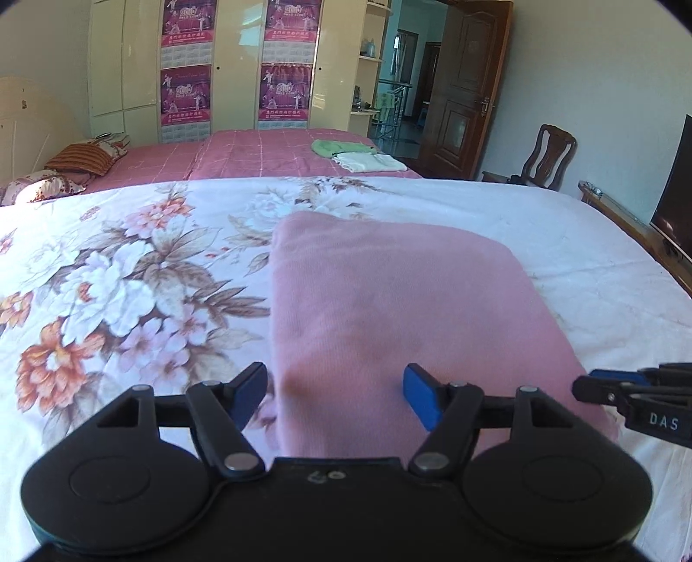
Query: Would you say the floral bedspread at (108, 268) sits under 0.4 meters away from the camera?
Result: yes
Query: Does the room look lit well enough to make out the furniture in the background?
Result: Yes, the room is bright enough that the background furniture can be made out.
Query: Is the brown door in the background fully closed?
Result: No, it's open.
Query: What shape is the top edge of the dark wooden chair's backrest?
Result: The top edge of the chair's backrest is curved.
